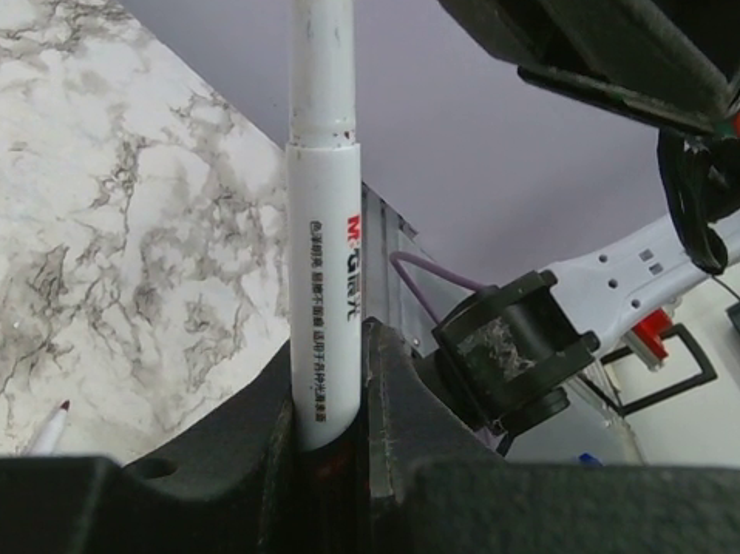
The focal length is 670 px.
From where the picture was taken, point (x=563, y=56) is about 12.8cm away.
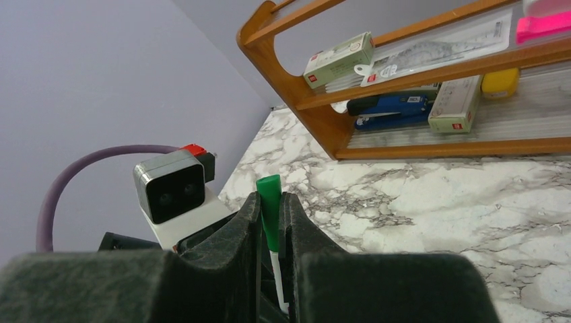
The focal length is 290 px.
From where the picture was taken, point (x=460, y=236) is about 36.5cm away.
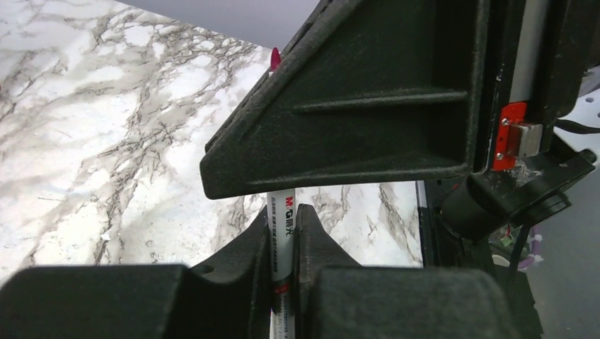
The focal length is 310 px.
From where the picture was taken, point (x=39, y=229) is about 26.0cm away.
